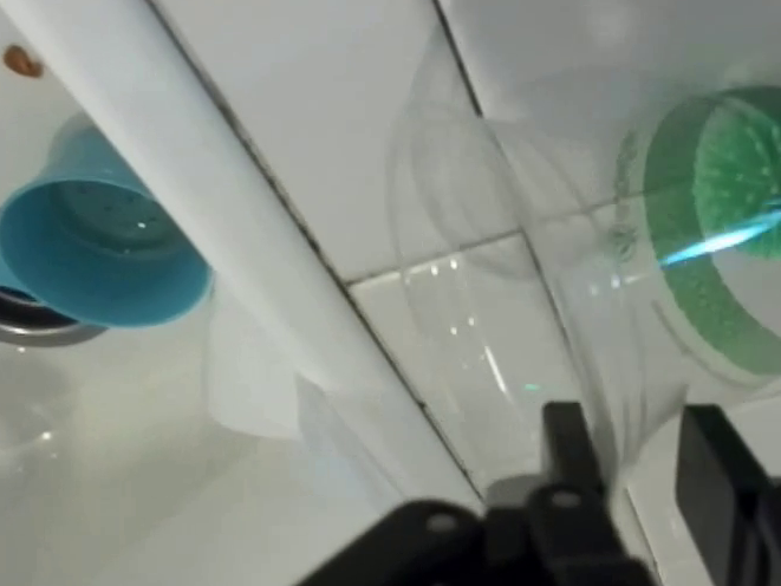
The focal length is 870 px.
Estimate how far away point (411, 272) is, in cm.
25.6
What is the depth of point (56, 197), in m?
0.427
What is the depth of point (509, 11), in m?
0.198
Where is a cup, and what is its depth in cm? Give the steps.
Location: (86, 247)
Edge pixels: (15, 192), (161, 323)
Size in the image = sqrt((161 - 15)^2 + (323 - 192)^2) = 196 px
True size ≈ 9.3 cm
Depth = focal length * true size / size in the image = 870 * 9.3 / 196 = 41.3 cm
